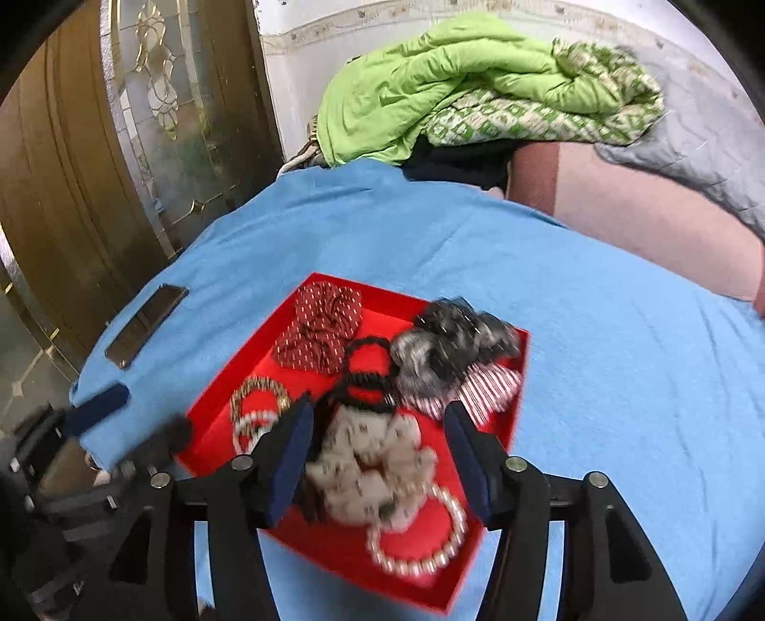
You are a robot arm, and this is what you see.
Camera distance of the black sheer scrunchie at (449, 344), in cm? 19.1 centimeters
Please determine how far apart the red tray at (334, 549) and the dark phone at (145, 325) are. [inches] 15.0 inches
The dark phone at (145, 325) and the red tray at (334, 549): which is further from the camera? the dark phone
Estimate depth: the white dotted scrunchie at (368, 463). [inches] 7.2 inches
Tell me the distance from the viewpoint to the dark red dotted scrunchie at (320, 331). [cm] 26.5 centimeters
